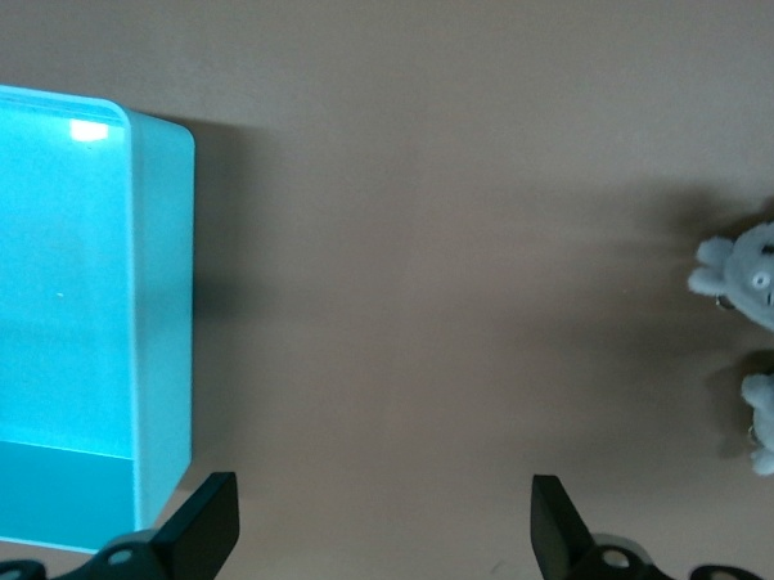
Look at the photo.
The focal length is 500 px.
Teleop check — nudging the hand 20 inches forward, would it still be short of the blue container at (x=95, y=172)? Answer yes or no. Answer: no
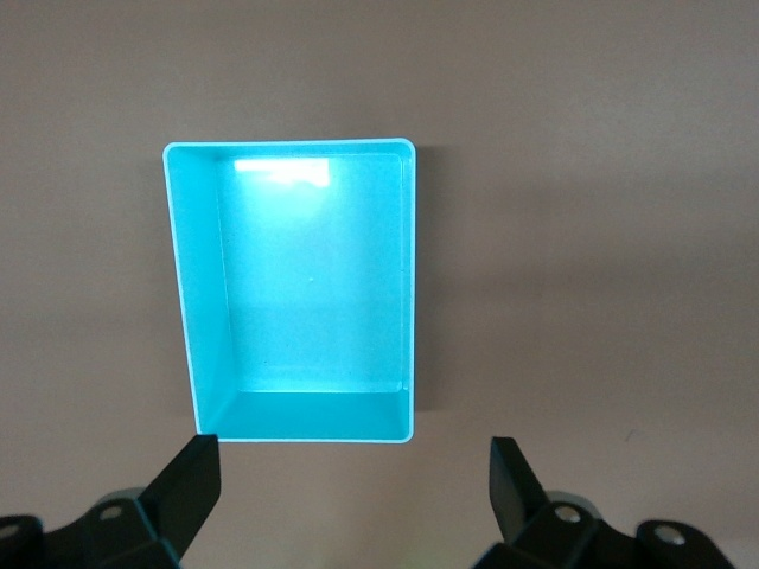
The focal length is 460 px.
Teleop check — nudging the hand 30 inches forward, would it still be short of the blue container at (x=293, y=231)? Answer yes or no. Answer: no
